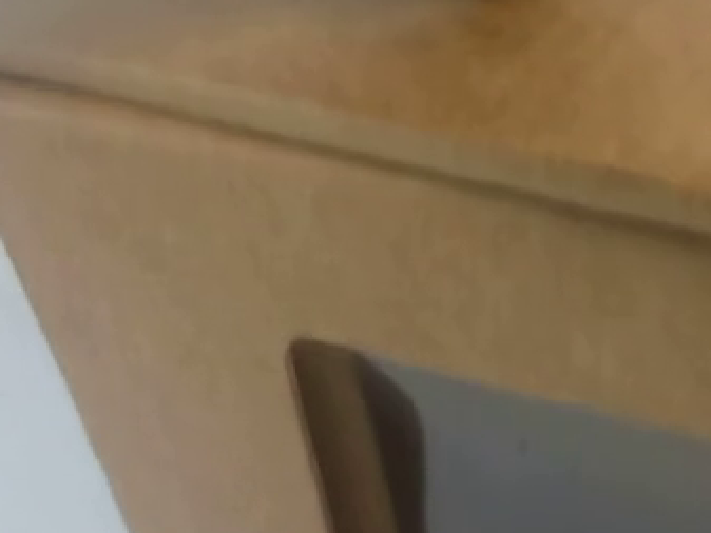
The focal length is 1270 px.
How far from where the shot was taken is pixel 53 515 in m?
0.524

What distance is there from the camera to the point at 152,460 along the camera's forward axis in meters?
0.189

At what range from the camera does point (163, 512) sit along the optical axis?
7.82 inches

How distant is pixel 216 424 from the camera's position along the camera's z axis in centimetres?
17.4

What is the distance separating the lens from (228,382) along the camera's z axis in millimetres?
165

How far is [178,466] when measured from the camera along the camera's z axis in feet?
0.612

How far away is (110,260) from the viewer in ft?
0.525

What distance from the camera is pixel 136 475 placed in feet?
0.638
